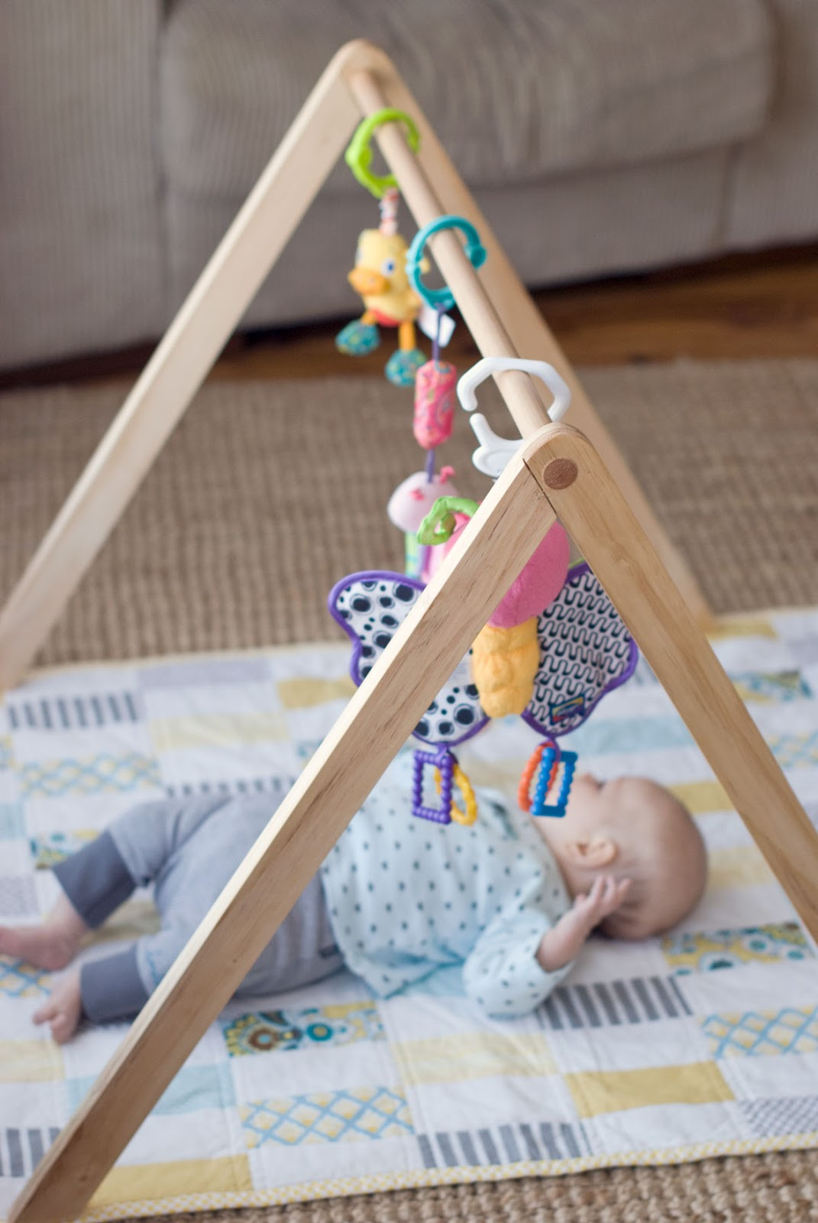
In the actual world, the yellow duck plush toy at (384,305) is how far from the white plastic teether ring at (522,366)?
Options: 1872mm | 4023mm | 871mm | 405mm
405mm
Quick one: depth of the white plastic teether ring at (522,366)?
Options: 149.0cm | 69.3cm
149.0cm
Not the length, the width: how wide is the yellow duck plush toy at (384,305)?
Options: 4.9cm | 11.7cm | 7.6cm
7.6cm
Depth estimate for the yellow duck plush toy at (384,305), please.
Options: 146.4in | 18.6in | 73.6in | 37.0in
73.6in
